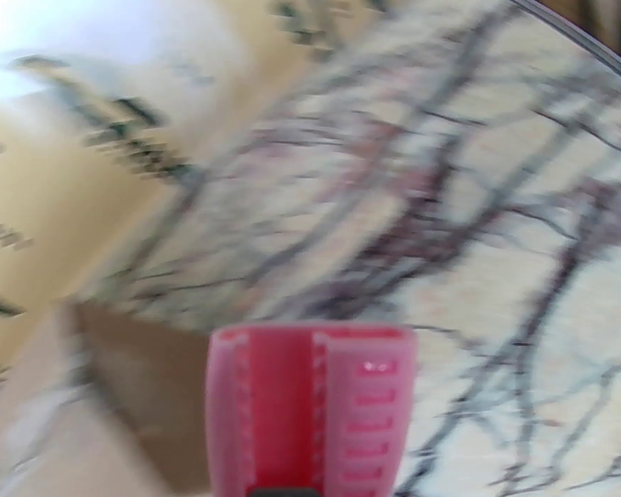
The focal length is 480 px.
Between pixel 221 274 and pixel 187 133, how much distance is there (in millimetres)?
157

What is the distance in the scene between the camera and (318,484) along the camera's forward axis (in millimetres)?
72

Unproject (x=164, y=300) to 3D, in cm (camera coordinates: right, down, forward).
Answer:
(-13.7, 4.8, 43.3)

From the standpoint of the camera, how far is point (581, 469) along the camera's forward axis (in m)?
0.231

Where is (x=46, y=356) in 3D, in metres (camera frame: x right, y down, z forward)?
(-0.141, 0.056, 0.220)

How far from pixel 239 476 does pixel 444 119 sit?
34.7 cm

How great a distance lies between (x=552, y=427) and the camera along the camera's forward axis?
250mm

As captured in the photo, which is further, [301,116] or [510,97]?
[301,116]

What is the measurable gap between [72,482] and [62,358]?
64 millimetres

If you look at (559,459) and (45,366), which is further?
(559,459)

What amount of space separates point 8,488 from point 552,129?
0.446m

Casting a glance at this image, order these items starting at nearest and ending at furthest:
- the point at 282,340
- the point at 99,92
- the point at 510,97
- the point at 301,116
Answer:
the point at 282,340
the point at 510,97
the point at 99,92
the point at 301,116

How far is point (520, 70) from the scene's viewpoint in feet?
1.136

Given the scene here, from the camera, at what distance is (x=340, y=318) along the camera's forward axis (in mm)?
345

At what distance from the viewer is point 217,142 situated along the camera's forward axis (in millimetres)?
487

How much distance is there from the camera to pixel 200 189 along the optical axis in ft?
1.519

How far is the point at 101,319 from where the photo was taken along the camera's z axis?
9.70 inches

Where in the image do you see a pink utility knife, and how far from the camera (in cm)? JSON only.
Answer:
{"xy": [312, 413], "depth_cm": 7.0}
